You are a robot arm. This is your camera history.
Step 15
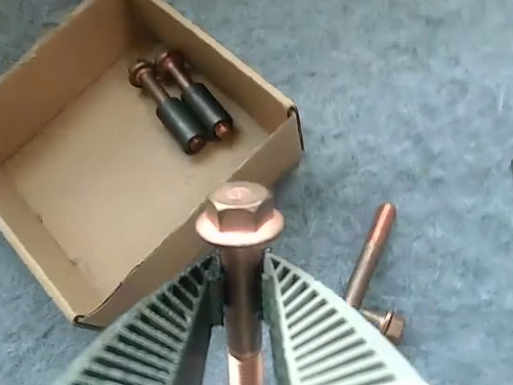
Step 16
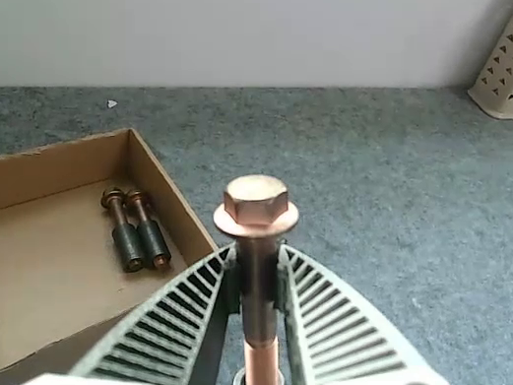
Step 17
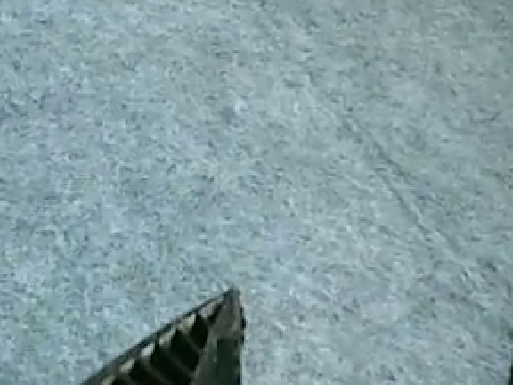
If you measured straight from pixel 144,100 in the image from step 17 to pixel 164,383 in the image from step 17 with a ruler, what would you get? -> 6.0 inches.
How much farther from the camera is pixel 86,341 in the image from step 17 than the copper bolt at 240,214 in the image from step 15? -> 4.1 inches.
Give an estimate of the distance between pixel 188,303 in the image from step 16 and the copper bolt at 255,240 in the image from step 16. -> 0.9 inches.
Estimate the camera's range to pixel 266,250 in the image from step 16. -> 4.5 inches.
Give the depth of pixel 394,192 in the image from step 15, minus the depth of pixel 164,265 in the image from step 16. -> -2.8 inches.
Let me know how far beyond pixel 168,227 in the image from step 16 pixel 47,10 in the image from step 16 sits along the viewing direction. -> 2.2 inches.
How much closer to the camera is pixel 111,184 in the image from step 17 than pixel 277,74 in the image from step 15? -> 2.8 inches.
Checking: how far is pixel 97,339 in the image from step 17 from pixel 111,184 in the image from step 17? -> 1.8 inches.
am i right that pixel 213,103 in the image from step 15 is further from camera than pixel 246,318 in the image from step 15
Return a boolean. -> True
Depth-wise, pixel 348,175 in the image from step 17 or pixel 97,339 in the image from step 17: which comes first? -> Pixel 97,339 in the image from step 17.
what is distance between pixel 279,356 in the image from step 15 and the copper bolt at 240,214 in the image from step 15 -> 1.2 inches.
